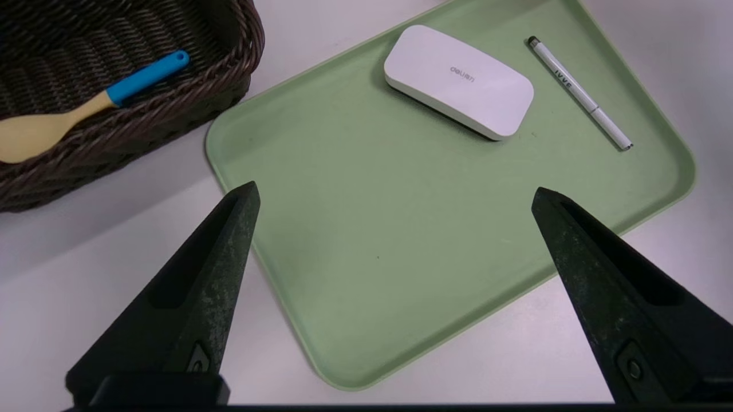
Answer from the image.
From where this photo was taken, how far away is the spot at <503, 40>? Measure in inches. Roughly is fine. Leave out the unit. 14
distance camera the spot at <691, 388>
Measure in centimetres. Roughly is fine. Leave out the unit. 6
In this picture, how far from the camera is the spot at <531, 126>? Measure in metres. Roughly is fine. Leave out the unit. 0.34
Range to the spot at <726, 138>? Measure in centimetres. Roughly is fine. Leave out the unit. 34
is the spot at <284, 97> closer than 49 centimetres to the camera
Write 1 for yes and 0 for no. 1
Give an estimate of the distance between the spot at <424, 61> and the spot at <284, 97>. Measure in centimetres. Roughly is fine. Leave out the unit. 13
